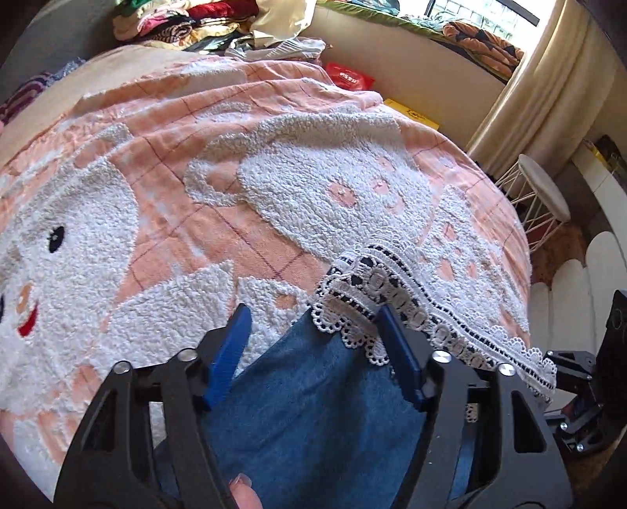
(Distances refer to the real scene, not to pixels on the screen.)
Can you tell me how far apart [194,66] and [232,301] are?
504mm

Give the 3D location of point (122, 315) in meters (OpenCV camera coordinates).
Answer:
(-0.122, 0.042, 0.114)

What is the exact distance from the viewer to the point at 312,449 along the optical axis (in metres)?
0.085

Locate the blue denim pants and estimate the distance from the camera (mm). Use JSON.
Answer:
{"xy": [313, 407], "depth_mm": 98}

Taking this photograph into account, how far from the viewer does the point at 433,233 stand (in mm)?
199

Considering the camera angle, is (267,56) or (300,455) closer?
(300,455)

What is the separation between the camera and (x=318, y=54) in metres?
0.987

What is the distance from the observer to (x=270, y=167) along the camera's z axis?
0.190 meters

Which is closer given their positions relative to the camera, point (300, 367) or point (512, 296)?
point (300, 367)

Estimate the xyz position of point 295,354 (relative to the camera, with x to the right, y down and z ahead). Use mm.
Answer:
(-8, 50, 108)

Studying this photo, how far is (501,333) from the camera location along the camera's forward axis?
15.3cm

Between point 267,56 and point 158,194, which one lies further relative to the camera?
point 267,56

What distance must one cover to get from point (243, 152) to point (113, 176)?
0.433 ft

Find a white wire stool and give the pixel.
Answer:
[542,188]

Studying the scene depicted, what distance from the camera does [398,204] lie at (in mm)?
208

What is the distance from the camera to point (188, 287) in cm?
13.4

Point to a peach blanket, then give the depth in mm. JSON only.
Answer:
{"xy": [220, 129], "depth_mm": 193}

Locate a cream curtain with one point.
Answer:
[549,82]

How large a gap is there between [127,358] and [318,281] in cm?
13.2

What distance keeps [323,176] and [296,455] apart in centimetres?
19.3

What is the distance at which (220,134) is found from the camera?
0.191 m
